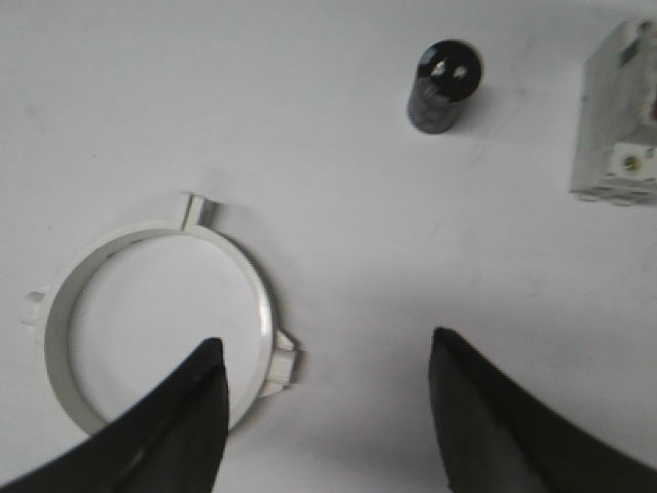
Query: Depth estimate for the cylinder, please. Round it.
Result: about 9 inches
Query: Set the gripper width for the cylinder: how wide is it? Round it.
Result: about 1 inch
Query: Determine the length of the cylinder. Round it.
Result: about 2 inches
